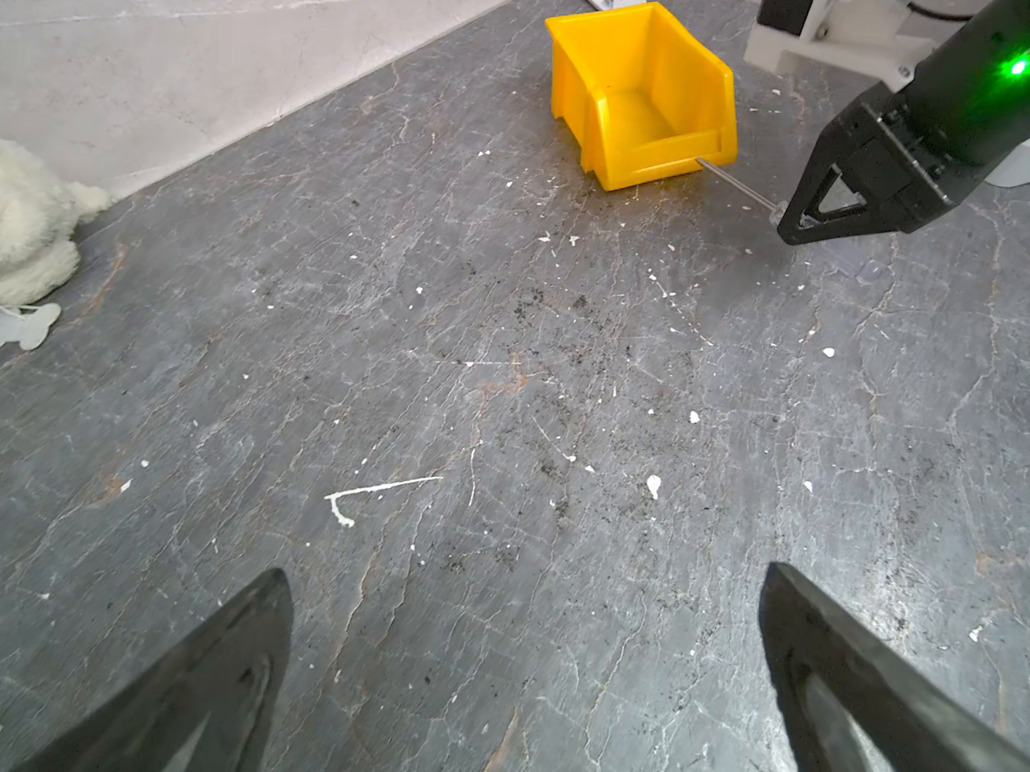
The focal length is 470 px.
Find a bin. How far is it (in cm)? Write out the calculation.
Location: (639, 104)
Edge pixels: (551, 109), (733, 80)
Apparent span = √((733 - 551)² + (109 - 80)²) = 184 px
Physical span ≈ 18.3 cm
Depth = focal length · physical span / apparent span = 470 · 18.3 / 184 = 46.7 cm
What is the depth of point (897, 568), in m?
0.25
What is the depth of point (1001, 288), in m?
0.36
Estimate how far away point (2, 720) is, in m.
0.23
